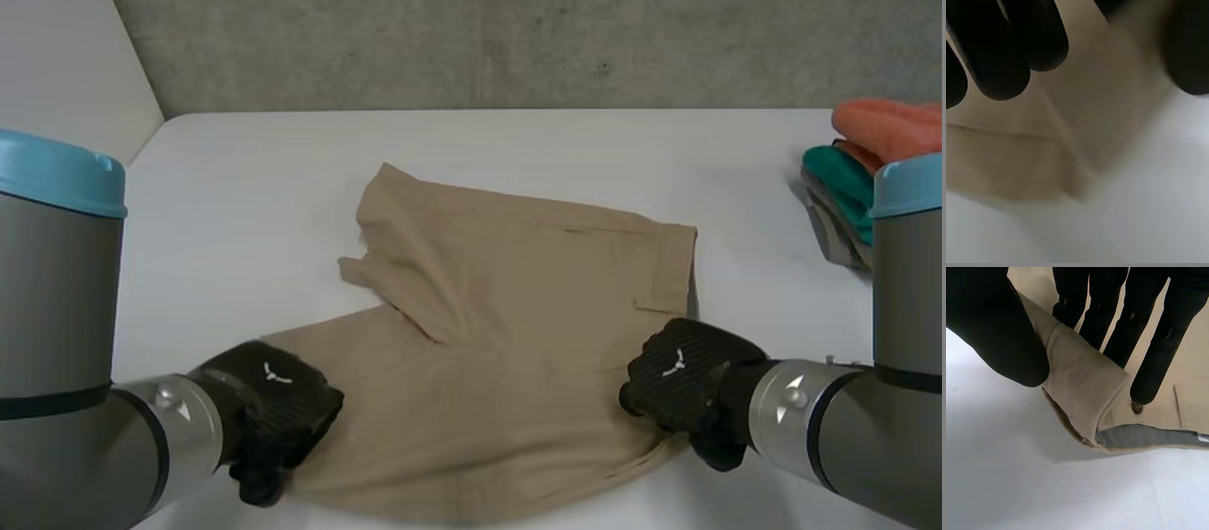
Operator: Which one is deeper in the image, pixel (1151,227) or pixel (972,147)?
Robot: pixel (972,147)
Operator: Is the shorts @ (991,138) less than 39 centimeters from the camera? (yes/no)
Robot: yes
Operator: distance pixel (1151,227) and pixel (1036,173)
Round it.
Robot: 5 centimeters
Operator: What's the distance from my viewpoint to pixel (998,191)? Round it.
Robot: 22 centimeters
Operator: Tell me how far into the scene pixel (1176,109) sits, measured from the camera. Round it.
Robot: 21 centimeters
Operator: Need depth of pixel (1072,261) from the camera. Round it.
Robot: 20 centimeters
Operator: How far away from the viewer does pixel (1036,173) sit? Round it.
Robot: 21 centimeters
